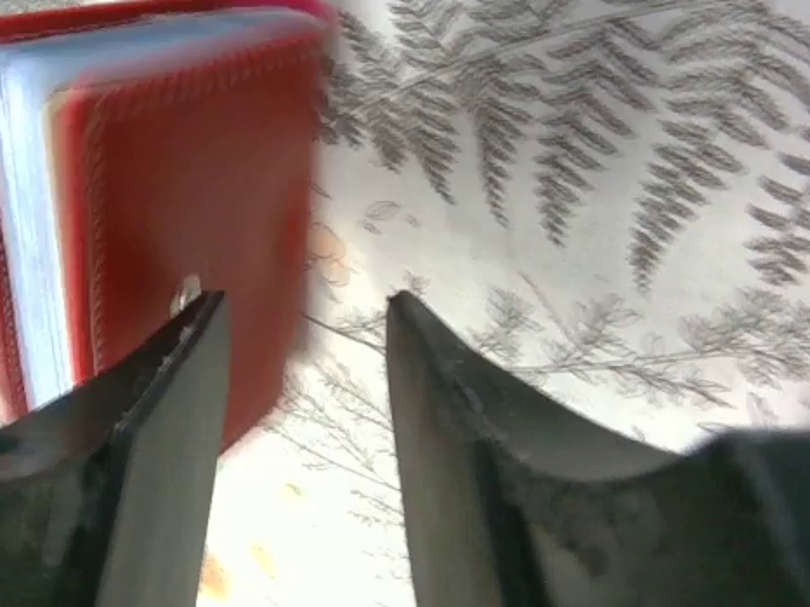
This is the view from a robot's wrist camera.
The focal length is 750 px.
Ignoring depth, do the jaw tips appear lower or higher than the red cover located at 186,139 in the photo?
lower
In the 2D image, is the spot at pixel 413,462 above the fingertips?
no
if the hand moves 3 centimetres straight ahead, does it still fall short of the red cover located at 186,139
no
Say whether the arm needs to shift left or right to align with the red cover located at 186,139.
left
